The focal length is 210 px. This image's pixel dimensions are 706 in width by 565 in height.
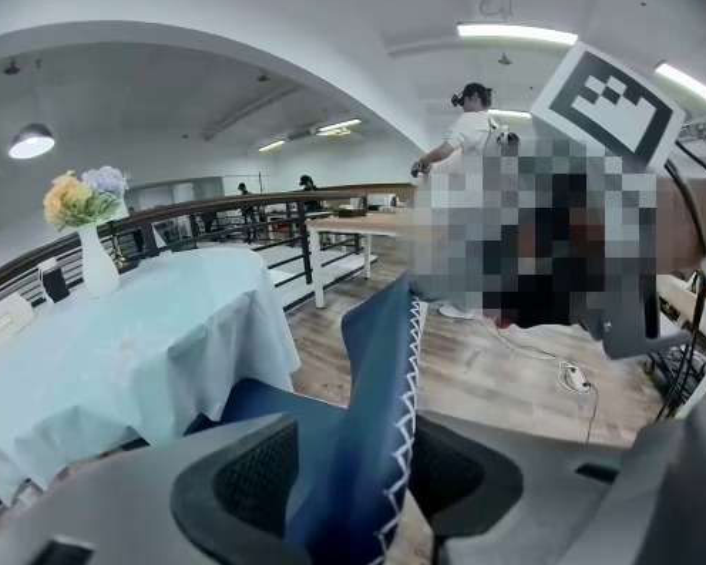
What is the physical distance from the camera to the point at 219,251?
720mm

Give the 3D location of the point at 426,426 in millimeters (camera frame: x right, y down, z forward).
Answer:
(29, 54, 69)

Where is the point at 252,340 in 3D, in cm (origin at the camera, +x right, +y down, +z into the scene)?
(-21.5, 12.1, 42.0)

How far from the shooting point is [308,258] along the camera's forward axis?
2.093 meters

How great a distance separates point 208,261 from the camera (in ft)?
1.961

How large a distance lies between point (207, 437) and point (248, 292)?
373mm

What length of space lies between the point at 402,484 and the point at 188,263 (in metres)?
0.761

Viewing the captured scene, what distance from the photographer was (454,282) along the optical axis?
4.96 inches

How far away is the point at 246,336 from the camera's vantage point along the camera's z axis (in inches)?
15.77

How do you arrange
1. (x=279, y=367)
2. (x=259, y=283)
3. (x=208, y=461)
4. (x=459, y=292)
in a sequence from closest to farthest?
(x=208, y=461), (x=459, y=292), (x=259, y=283), (x=279, y=367)

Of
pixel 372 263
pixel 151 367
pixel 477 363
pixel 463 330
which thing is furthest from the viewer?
pixel 372 263

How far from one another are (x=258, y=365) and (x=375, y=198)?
3.495 m

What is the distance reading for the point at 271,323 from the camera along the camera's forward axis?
1.613 feet

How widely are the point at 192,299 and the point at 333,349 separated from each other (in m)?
1.101

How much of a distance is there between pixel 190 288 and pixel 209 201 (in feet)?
3.755

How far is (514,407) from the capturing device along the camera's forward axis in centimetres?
84.4

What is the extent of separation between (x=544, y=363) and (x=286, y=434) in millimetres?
1747

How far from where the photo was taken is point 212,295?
353 mm

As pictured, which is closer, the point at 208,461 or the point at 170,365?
the point at 208,461

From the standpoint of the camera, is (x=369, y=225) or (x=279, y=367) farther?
(x=369, y=225)

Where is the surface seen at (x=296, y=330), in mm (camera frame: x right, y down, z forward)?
(-423, 359, 1549)

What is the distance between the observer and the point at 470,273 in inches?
4.70

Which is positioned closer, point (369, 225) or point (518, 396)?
point (518, 396)
